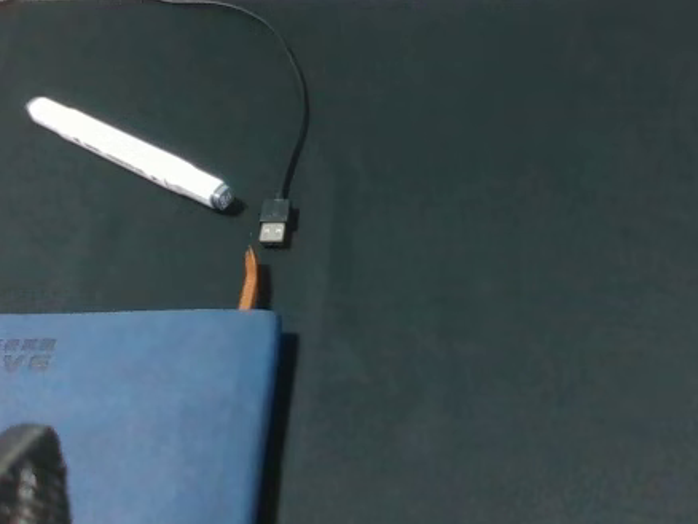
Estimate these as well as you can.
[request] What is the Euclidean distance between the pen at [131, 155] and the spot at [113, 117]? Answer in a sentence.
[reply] Measured point to point, the pen at [131, 155] and the spot at [113, 117] are 5.5 centimetres apart.
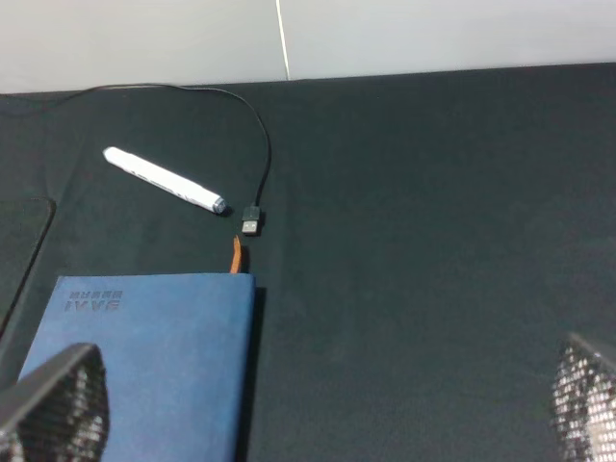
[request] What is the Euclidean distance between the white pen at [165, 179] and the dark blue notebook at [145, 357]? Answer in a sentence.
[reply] Measured point to point, the white pen at [165, 179] and the dark blue notebook at [145, 357] are 19.5 centimetres apart.
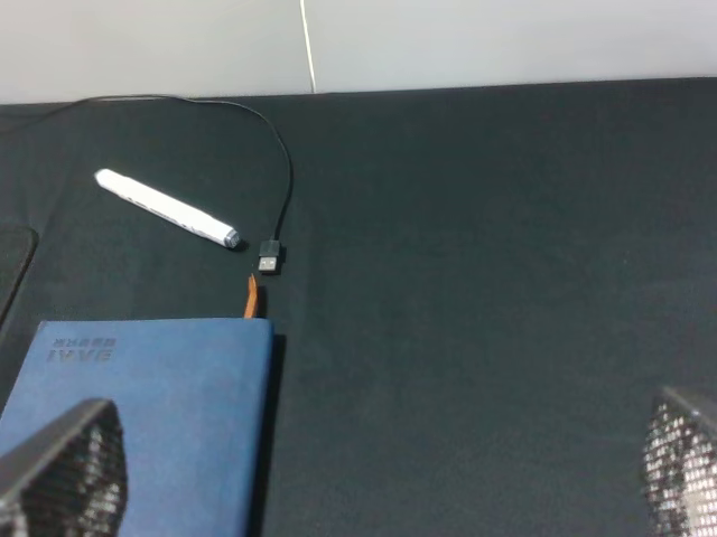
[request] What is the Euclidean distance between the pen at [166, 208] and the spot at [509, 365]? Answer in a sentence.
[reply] Measured point to point, the pen at [166, 208] and the spot at [509, 365] are 29.3 centimetres apart.
